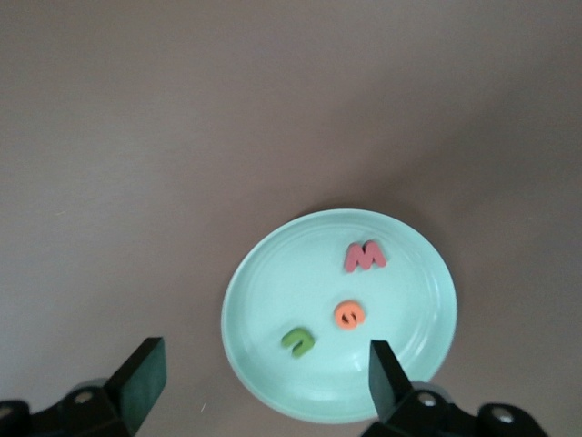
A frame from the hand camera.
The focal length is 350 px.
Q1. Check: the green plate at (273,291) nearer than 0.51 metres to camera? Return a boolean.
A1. true

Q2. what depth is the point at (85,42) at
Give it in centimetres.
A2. 26.2

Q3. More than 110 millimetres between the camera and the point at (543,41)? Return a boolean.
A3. true

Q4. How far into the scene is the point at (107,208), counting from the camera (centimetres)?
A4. 29.3

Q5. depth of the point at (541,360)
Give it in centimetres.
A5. 33.9

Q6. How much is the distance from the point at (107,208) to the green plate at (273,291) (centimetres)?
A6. 15.6

